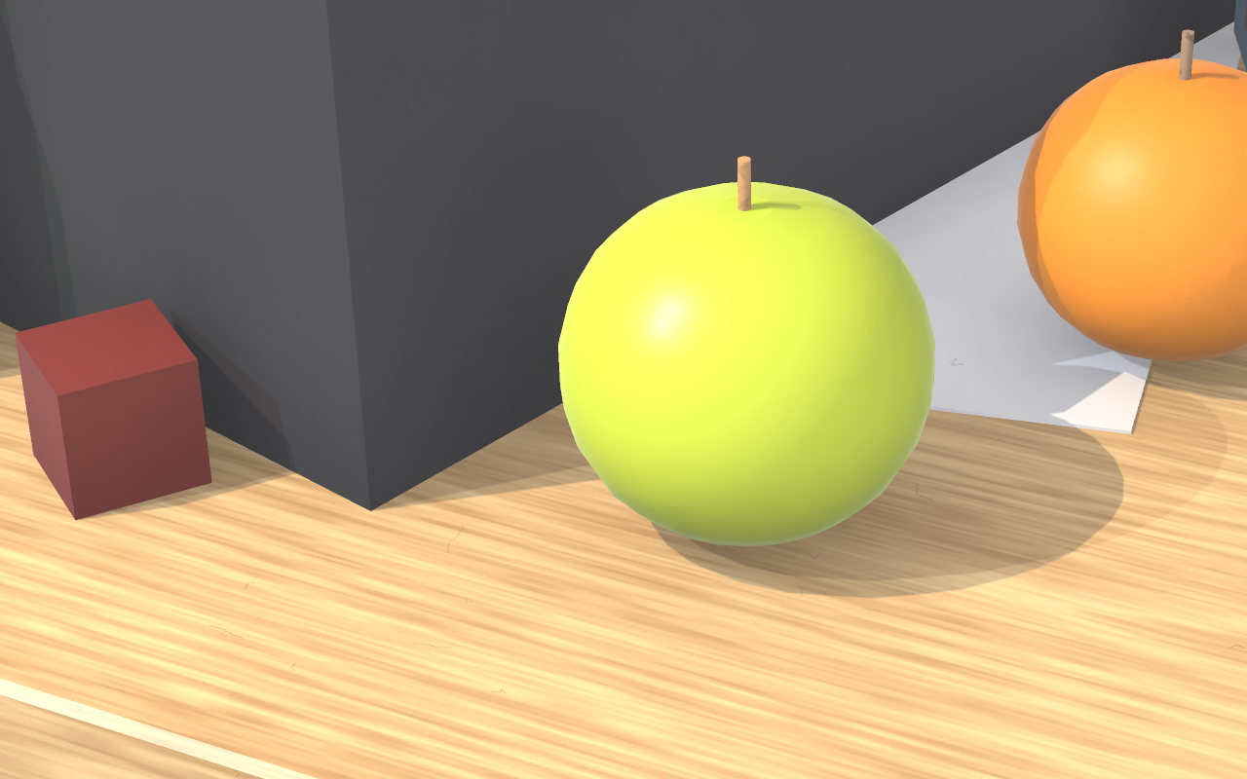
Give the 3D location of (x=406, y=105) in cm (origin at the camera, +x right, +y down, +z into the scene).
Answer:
(-4.1, -5.4, 56.5)

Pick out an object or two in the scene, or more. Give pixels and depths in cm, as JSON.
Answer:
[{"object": "cube", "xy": [114, 408], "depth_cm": 58.9}]

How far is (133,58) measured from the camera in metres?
0.590

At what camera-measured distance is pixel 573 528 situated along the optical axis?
0.588 meters

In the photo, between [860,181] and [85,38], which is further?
[860,181]

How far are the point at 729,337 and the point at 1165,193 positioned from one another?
111 millimetres

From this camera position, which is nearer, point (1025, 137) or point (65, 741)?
point (65, 741)

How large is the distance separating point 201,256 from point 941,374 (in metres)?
0.158

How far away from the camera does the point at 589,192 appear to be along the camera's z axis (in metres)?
0.614

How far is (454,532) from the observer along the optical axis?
0.588m

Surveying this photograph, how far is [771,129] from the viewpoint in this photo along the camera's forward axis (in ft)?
2.142

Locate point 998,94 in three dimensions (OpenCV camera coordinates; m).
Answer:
(0.090, -0.071, 0.716)

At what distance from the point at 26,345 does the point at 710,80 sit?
0.502ft

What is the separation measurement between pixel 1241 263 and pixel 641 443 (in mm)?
136

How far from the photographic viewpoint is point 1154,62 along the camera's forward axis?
2.050 ft

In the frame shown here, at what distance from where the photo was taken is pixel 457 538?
58.6 cm

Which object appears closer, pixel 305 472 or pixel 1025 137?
pixel 305 472

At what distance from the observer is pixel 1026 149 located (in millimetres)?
727
